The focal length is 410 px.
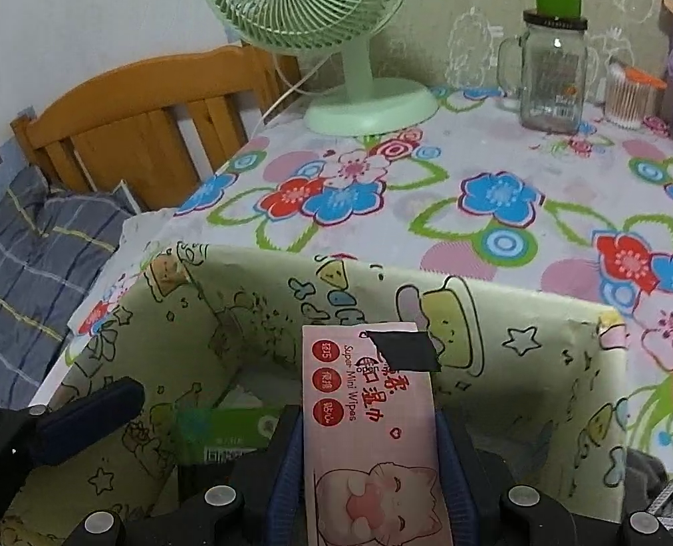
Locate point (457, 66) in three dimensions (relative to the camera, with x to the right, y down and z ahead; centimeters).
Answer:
(16.8, -30.7, 52.8)

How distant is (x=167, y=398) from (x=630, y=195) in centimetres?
40.0

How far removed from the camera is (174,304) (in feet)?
0.612

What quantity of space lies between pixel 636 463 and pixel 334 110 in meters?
0.480

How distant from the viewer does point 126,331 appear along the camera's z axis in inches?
6.45

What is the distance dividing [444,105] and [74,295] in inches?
29.56

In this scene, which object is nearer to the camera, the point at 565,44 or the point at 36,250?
the point at 565,44

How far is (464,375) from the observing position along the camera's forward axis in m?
0.155

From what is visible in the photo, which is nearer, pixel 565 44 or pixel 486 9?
pixel 565 44

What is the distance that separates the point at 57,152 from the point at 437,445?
1234mm

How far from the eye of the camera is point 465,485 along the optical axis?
78 mm

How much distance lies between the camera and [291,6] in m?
0.333

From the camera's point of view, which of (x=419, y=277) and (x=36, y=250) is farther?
(x=36, y=250)

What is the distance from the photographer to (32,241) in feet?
2.659

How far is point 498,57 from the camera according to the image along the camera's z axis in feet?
1.609

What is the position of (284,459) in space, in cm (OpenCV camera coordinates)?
(-1.3, 4.4, 9.0)

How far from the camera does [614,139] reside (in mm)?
383
